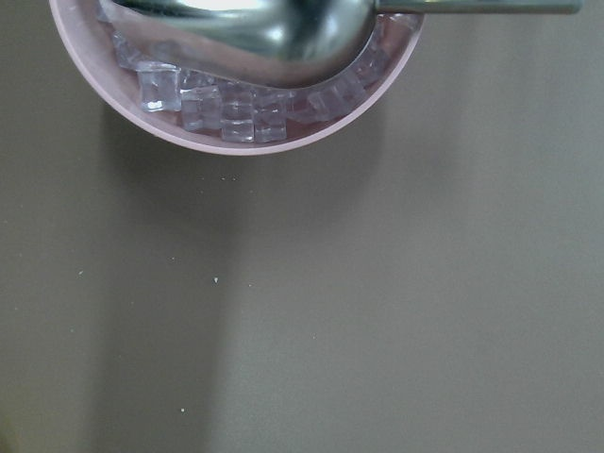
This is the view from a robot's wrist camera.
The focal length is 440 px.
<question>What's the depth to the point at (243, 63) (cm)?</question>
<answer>I'd say 23.4 centimetres.</answer>
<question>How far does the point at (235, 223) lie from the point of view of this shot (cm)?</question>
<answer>Roughly 31.9 centimetres from the viewpoint.</answer>
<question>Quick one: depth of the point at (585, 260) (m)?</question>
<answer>The point at (585, 260) sits about 0.324 metres away.</answer>
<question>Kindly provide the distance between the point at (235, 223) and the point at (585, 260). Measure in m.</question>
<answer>About 0.261 metres.</answer>
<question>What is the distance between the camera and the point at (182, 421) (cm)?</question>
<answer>31.9 centimetres.</answer>
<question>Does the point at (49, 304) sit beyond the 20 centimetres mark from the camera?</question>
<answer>yes</answer>
